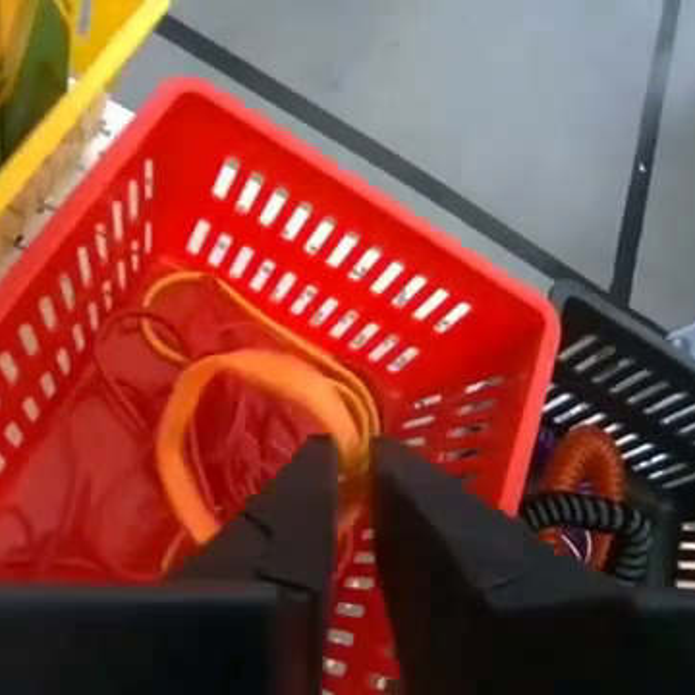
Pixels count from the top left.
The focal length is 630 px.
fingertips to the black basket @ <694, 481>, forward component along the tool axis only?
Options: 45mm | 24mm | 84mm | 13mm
84mm
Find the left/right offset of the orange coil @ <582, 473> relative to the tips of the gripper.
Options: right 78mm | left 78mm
right 78mm
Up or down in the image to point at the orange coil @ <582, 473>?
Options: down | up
down
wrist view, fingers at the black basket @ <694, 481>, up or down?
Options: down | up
down
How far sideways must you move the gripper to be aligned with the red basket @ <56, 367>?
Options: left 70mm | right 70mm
left 70mm
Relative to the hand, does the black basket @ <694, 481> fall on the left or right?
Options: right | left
right
